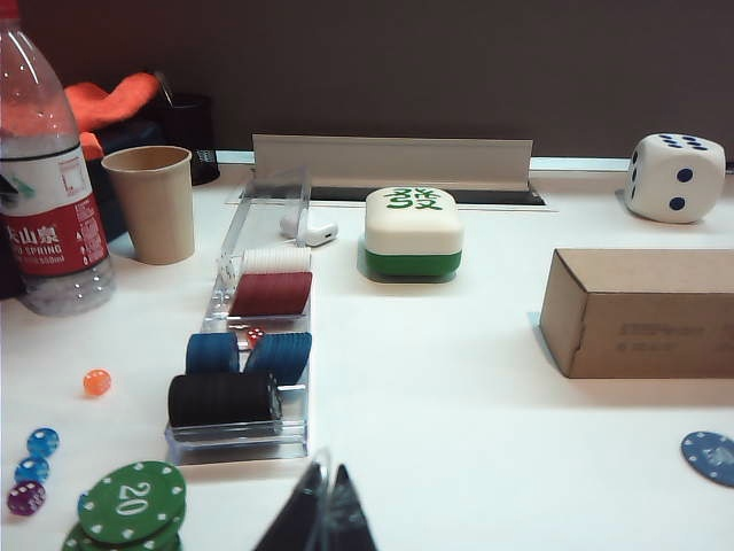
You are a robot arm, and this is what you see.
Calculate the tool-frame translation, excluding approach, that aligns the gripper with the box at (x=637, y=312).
The in-plane displacement from the gripper axis to the box at (x=637, y=312) amounts to 0.171 metres to the right and 0.100 metres down.
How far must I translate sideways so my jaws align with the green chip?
It comes to 0.085 metres to the left.
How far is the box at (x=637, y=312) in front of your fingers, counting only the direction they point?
0.214 metres along the approach axis.
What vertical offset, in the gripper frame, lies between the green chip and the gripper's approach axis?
That's 0.093 metres down, gripper frame.
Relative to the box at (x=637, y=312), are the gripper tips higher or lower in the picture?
The gripper tips are lower in the picture.
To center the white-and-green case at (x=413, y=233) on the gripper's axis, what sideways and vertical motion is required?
Go 0.037 metres to the right and 0.099 metres down.
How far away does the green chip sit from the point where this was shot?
Roughly 0.200 metres from the viewpoint.
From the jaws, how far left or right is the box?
Something like 0.171 metres to the right.
